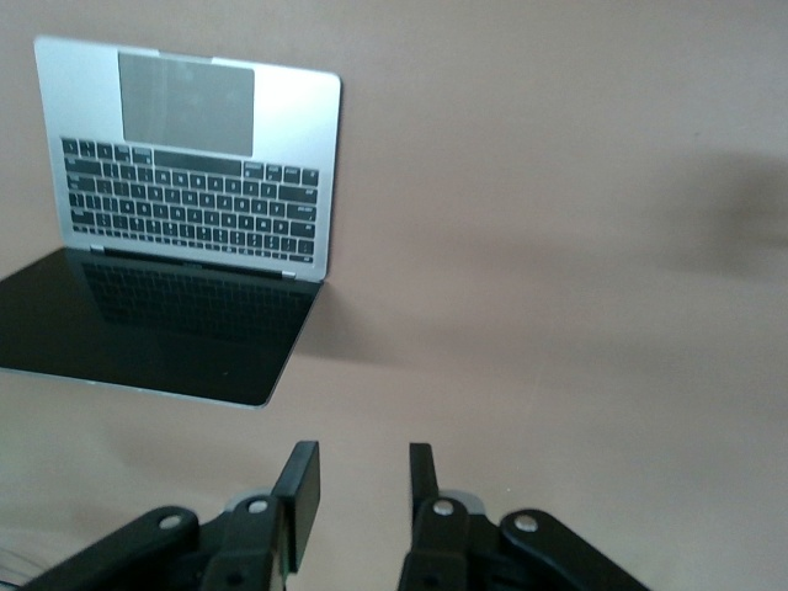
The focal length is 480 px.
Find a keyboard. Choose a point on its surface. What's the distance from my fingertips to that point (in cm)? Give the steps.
Where the fingertips would meet: pixel (365, 470), depth ≈ 16.4 cm
Keyboard: pixel (230, 206), depth ≈ 50.5 cm
Forward = object depth - fingertip depth = 50.5 - 16.4 = 34.1 cm
Right of the fingertips ≈ -16.6 cm
Down from the fingertips ≈ -15.7 cm
Distance = √(forward² + right² + down²) = √(34.1² + (-16.6)² + (-15.7)²) = 41.0 cm
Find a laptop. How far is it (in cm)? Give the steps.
Position in the image: (192, 163)
Edges: (55, 205), (328, 245)
Size in the image = √((328 - 55)² + (245 - 205)²) = 276 px
Real size ≈ 30.3 cm
Depth = focal length × real size / size in the image = 480 × 30.3 / 276 = 52.7 cm
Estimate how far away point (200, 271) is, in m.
0.523
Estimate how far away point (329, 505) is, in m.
0.649
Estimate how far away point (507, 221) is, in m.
0.502
